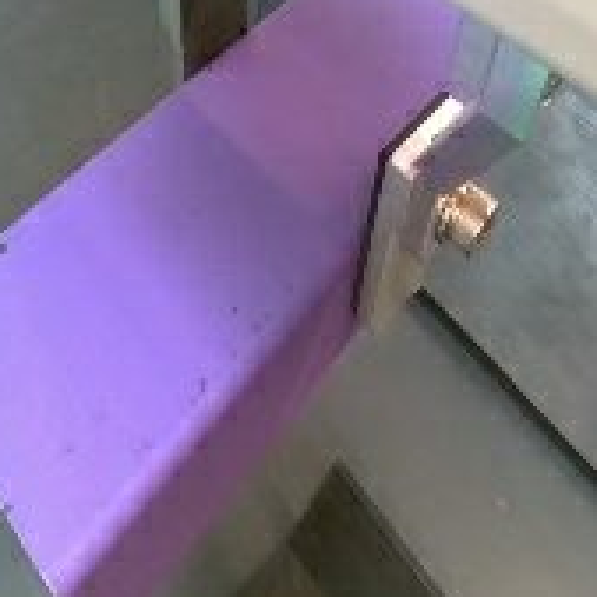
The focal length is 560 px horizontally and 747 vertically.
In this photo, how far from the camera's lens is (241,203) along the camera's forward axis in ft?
0.440

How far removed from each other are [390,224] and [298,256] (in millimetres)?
21

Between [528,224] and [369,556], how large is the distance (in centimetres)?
17.6

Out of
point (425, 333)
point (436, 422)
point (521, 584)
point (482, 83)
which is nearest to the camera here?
point (482, 83)

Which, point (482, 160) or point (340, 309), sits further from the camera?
point (340, 309)

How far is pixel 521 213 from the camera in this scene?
1.090 ft

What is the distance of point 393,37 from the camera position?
170 mm

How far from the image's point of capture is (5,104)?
1.041 feet

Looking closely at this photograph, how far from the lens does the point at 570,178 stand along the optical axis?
32.4 centimetres

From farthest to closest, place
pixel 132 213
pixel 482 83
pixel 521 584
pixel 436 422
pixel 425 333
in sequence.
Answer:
pixel 425 333
pixel 436 422
pixel 521 584
pixel 132 213
pixel 482 83

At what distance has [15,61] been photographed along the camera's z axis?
1.048 feet

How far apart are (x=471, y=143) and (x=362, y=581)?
0.180 meters

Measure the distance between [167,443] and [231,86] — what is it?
0.266 ft

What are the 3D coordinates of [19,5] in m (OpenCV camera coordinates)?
(-0.167, -0.132, 0.319)

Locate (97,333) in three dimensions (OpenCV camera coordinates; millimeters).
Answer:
(-43, 6, 114)

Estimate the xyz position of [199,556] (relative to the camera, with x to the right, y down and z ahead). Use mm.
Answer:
(-48, 94, 263)

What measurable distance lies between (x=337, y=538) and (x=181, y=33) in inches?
7.08

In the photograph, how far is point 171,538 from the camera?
0.116 m

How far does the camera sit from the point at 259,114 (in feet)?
0.488

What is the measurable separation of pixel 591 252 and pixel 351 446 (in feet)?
0.508

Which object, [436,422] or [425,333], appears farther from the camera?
[425,333]

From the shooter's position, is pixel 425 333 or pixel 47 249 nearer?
pixel 47 249

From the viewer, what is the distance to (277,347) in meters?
0.120
